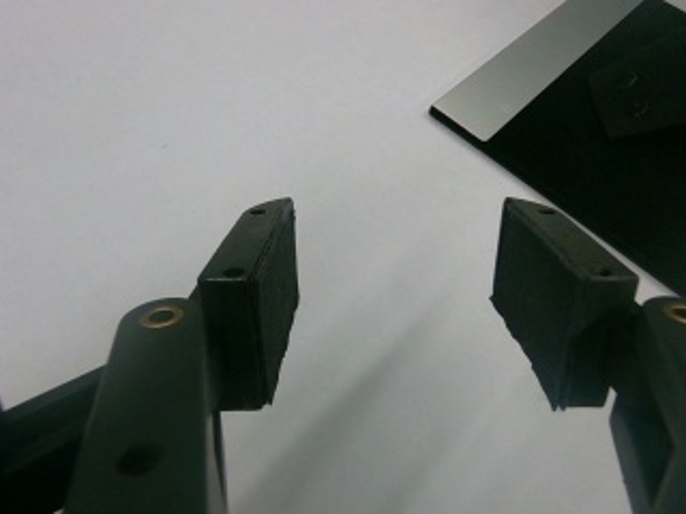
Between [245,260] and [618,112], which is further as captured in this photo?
[618,112]

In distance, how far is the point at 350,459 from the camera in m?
0.13

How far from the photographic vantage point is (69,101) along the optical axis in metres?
0.20

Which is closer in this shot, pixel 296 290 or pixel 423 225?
pixel 296 290

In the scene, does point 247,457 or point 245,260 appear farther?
point 247,457

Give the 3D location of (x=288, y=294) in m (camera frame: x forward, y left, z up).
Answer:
(0.105, 0.012, -0.008)

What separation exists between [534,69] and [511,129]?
0.04 metres

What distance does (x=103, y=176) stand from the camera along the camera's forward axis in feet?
0.58

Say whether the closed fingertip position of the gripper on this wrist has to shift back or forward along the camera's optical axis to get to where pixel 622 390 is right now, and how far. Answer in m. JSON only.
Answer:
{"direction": "back", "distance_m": 0.033}

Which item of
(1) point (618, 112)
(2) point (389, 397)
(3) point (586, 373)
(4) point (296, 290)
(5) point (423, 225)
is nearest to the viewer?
(3) point (586, 373)

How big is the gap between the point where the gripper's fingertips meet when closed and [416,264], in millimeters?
60

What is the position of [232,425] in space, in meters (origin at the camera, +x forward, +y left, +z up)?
(0.137, 0.032, -0.049)

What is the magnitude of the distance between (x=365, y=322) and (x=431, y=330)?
22 millimetres

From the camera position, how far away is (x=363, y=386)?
0.471ft

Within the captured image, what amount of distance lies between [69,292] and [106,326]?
18 mm

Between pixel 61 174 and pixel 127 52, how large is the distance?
7.0 cm

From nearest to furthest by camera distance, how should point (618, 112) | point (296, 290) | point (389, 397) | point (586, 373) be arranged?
point (586, 373) < point (296, 290) < point (389, 397) < point (618, 112)

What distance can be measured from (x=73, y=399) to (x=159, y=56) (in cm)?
18.3

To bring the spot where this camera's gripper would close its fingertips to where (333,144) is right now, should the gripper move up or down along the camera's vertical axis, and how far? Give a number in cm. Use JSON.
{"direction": "up", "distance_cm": 4.1}

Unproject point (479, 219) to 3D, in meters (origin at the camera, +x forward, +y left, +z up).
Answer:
(0.176, -0.052, 0.014)

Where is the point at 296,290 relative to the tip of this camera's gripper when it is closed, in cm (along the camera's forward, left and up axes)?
(1.2, 2.2, -1.3)

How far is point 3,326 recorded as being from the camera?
5.88 inches

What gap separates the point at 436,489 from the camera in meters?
0.13

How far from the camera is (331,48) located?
0.22 m

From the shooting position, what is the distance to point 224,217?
0.564ft

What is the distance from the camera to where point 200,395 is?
0.06 meters

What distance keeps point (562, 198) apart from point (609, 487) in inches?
4.08
